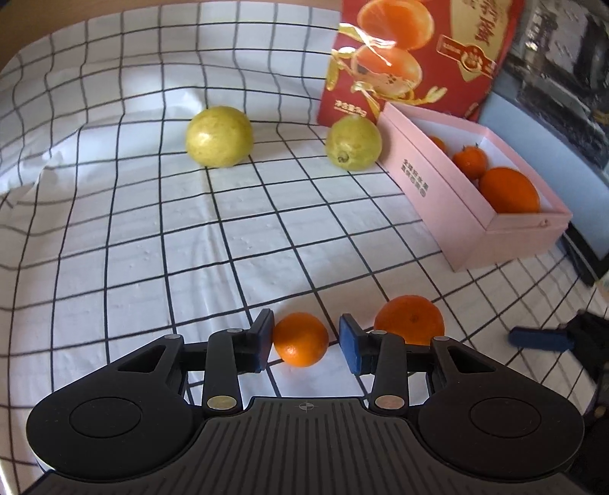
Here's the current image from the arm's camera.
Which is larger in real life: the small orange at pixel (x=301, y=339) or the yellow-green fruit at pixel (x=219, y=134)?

the yellow-green fruit

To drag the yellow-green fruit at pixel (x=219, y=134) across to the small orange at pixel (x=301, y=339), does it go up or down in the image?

down

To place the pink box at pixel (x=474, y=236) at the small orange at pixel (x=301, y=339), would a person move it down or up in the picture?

down

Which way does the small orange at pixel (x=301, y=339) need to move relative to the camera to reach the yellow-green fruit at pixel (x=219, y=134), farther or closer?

farther

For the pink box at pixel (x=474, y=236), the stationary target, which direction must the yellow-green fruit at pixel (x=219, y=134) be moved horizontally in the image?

right

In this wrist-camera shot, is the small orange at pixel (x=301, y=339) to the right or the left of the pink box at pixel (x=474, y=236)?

left

